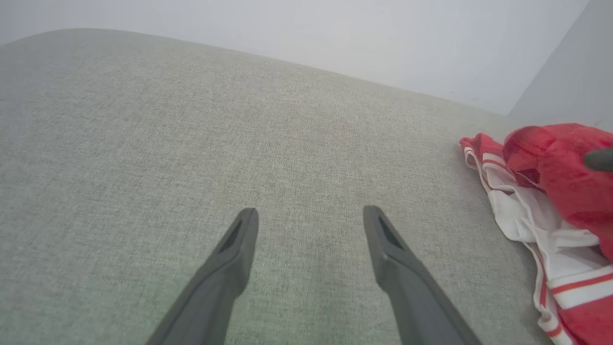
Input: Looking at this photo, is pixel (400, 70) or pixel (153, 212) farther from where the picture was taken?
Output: pixel (400, 70)
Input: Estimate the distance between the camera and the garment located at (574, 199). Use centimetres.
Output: 15.7 centimeters
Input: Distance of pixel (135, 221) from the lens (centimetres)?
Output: 15.6 centimeters
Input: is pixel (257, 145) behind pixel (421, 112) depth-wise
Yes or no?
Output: no
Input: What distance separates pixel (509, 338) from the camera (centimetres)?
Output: 14.5 centimeters
